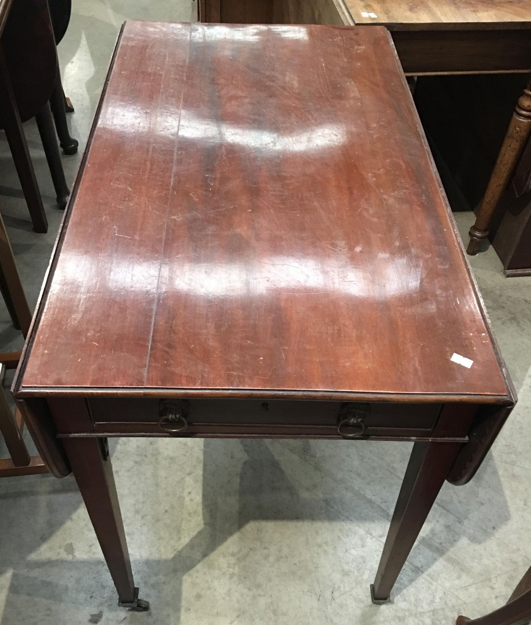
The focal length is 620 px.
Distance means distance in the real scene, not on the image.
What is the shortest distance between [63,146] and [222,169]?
5.42 ft

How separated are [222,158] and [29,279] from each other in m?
1.19

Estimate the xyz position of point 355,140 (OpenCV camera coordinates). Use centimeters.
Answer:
(19, -35, 126)

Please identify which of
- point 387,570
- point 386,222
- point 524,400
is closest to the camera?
point 386,222

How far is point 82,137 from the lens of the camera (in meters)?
2.72

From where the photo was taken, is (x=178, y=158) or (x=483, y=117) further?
(x=483, y=117)

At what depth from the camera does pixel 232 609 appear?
1.42m

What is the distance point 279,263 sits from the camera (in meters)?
1.02

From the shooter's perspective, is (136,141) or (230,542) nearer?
(136,141)

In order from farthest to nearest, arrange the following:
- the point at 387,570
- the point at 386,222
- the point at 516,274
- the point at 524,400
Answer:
the point at 516,274 > the point at 524,400 > the point at 387,570 > the point at 386,222

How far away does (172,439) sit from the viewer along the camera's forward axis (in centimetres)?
175

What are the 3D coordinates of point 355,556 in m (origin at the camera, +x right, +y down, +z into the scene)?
(0.22, 0.60, 1.52)

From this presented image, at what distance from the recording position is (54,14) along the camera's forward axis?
226cm

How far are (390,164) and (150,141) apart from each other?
48cm

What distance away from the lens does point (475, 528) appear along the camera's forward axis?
62.4 inches

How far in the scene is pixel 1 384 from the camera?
56.7 inches

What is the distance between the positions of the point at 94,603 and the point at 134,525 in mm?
197

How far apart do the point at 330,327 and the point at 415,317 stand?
0.14 metres

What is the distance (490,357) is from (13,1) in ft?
5.03

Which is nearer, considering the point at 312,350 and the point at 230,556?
the point at 312,350

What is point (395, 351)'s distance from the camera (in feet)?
2.99

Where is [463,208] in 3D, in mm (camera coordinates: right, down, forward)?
(794, -418, 2469)

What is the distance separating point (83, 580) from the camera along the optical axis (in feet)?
4.78
